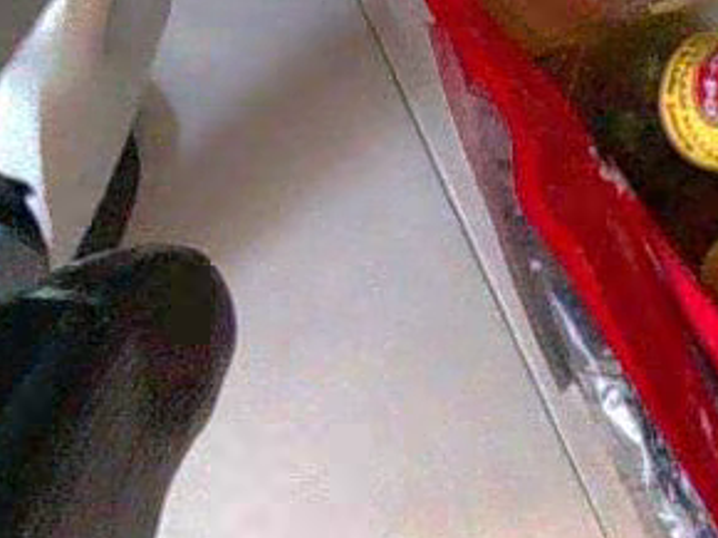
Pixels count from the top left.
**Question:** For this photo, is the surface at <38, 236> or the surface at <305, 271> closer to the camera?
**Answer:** The surface at <38, 236>.

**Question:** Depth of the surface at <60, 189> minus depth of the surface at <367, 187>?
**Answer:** Around -36.1 cm.

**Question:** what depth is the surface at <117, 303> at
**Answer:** Around 8.0 cm.

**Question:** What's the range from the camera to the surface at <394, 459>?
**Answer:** Around 66.7 cm.

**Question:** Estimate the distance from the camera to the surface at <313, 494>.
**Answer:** Around 67.0 cm.

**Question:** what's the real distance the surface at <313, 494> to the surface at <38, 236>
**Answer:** Around 42.3 cm.

